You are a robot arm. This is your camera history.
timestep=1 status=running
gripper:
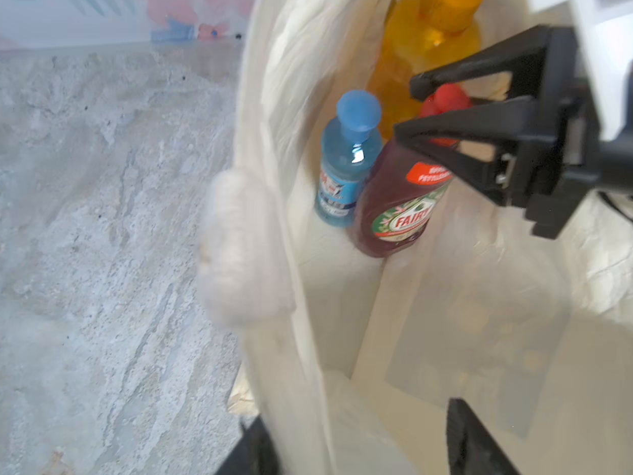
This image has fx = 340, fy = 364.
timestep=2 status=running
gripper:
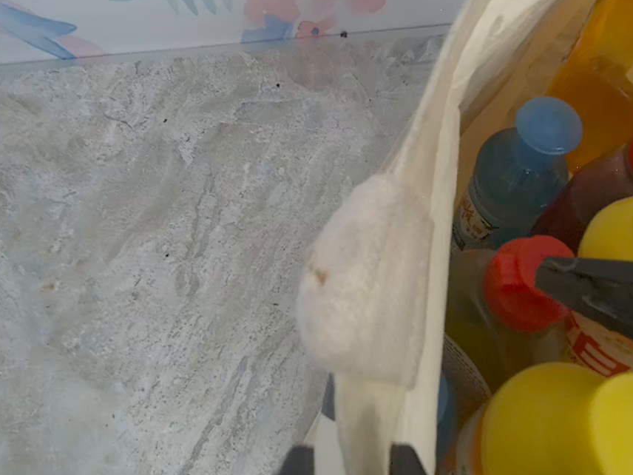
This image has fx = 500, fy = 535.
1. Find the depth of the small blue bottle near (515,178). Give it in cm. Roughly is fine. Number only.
25
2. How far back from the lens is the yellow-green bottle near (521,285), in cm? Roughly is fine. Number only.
17
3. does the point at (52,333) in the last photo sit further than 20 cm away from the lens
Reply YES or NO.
YES
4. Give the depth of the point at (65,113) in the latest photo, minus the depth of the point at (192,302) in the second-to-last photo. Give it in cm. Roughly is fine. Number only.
8
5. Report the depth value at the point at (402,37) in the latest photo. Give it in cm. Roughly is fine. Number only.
46
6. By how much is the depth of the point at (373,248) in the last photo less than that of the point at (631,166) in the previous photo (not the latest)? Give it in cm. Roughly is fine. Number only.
4
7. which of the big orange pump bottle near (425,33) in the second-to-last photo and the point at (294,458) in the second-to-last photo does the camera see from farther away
big orange pump bottle near (425,33) in the second-to-last photo
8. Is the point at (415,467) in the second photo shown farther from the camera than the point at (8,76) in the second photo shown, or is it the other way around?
point at (8,76) in the second photo shown
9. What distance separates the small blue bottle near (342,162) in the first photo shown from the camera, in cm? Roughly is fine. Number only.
26
